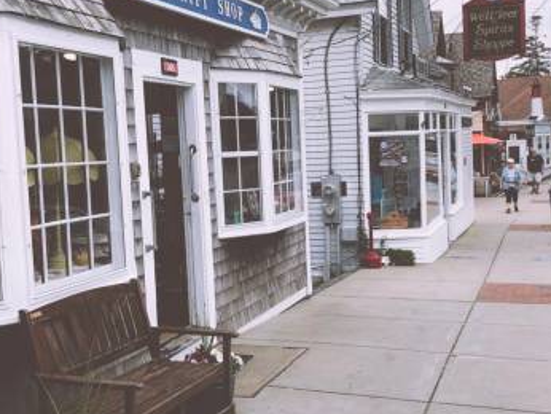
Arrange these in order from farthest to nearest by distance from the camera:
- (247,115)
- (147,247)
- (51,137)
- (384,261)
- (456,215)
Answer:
(456,215) > (384,261) > (247,115) > (147,247) > (51,137)

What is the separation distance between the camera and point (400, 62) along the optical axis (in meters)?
17.6

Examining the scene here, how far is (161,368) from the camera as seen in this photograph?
17.4 ft

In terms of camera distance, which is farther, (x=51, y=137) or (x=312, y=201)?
(x=312, y=201)

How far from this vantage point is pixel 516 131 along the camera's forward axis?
55094mm

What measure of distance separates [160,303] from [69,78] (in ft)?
10.6

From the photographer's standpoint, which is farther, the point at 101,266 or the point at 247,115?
the point at 247,115

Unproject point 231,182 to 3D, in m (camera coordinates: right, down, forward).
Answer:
(-0.47, -0.26, 8.41)

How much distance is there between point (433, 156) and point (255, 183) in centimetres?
731

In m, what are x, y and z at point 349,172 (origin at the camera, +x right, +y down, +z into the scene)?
(1.37, -0.63, 14.73)

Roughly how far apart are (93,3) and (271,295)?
189 inches

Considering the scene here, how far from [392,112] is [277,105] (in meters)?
5.22

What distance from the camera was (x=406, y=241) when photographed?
13.9 meters

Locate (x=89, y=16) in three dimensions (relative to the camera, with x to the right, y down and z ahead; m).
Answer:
(-1.30, -1.33, 5.52)

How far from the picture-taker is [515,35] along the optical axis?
1465 cm

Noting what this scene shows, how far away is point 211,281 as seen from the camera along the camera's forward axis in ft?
25.9

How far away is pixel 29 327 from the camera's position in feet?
14.3

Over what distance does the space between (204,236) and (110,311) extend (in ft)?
8.55

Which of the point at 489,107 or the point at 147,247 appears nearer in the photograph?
the point at 147,247

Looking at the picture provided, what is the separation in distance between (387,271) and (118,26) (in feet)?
25.4

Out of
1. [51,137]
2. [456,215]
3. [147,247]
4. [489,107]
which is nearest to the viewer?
[51,137]

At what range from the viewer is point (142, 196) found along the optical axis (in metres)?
6.56

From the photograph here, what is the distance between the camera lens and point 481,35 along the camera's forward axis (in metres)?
14.8
